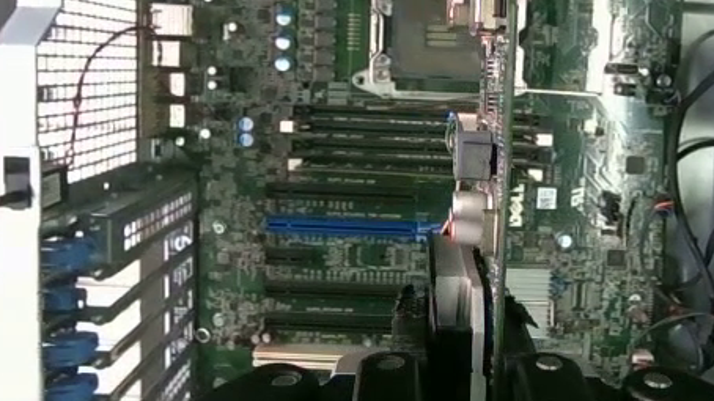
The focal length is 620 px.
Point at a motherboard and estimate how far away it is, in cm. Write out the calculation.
Position in the image: (331, 74)
Endpoints: (170, 128), (661, 128)
Apparent size = 661 − 170 = 491 px
Actual size ≈ 28.9 cm
Depth = focal length × actual size ÷ apparent size = 620 × 28.9 ÷ 491 = 36.5 cm
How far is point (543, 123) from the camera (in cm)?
36.8
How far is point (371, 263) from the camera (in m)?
0.376
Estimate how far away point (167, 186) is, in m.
0.336
